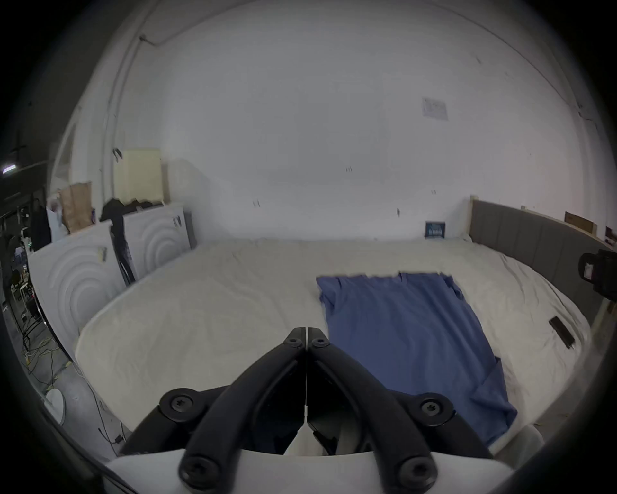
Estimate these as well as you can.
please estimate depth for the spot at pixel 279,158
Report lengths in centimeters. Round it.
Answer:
~112 centimeters.
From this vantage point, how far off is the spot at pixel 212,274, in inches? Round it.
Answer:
~28 inches.
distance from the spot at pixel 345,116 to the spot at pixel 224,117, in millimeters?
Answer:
~883 millimeters.
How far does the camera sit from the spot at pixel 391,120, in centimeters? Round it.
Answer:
~94 centimeters.
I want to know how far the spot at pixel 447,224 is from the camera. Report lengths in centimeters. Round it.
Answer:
~109 centimeters.
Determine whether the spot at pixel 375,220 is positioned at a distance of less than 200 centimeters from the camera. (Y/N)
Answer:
Y.
